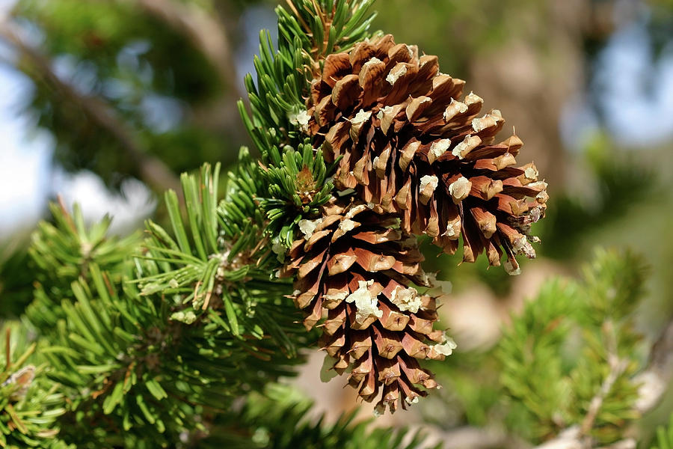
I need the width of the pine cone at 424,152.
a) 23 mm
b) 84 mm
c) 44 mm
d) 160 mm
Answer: c
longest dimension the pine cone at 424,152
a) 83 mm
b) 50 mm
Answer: a
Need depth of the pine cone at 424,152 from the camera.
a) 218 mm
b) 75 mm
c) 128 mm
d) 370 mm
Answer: a
